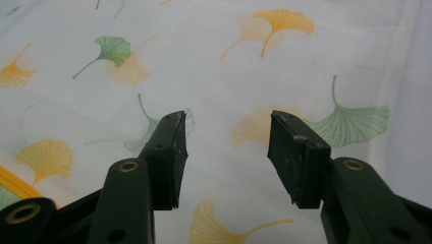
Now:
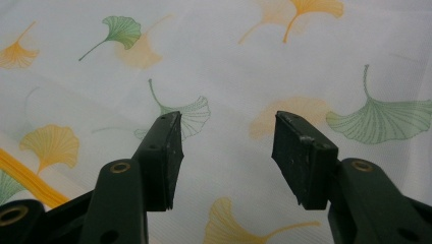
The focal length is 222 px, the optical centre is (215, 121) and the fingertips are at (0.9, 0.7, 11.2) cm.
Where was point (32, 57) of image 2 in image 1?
[27, 76]
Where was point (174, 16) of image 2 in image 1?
[161, 35]
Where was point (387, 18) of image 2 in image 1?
[352, 34]
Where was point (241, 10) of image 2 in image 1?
[223, 29]
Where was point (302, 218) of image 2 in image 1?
[277, 216]
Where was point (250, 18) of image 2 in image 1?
[230, 36]
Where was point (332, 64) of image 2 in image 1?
[305, 76]
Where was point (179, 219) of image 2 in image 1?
[166, 221]
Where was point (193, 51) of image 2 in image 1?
[178, 67]
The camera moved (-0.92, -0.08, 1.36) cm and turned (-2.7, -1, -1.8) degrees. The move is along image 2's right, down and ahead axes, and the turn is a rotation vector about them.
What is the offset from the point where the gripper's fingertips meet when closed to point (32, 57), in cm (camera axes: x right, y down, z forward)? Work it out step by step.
Match in image 1: (27, 76)
Lens distortion: small
Corrected for the turn = (27, 76) rotated by (2.7, 1, 1.8) degrees = (33, 60)
Shift in y = 60 - 57 = 3 px, too small to triangulate
Depth ≈ 20.7 cm
Right of the camera ≈ -17.3 cm
Down from the camera ≈ -6.1 cm
From the fingertips = (right, down, depth) - fingertips = (-17.3, -6.1, 20.7) - (0.9, 0.7, 11.2) = (-18.2, -6.8, 9.5) cm
Between the fingers? no
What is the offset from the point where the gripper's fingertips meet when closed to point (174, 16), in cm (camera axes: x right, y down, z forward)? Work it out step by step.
Match in image 1: (161, 35)
Lens distortion: small
Corrected for the turn = (161, 35) rotated by (2.7, 1, 1.8) degrees = (167, 21)
Shift in x = 167 - 174 = -7 px, too small to triangulate
Depth ≈ 20.0 cm
Right of the camera = (x - centre x) · depth / focal length = (174 - 215) · 20.0 / 222 = -3.7 cm
Down from the camera = (y - centre y) · depth / focal length = (16 - 121) · 20.0 / 222 = -9.5 cm
From the fingertips = (right, down, depth) - fingertips = (-3.7, -9.5, 20.0) - (0.9, 0.7, 11.2) = (-4.6, -10.2, 8.8) cm
Between the fingers? no
